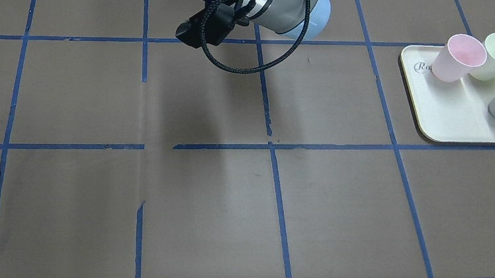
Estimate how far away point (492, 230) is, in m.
0.802
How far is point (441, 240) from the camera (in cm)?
79.6
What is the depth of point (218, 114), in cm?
89.4
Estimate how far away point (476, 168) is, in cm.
86.5
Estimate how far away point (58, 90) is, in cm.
90.3
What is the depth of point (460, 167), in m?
0.864
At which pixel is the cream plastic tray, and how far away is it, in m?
(456, 111), 0.914 m
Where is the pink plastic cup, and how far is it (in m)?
(461, 54), 0.935 m
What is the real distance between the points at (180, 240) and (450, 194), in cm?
49.7
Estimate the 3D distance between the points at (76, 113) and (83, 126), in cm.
3.1
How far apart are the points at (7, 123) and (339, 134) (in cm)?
63.1
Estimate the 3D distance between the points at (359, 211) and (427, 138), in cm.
21.3
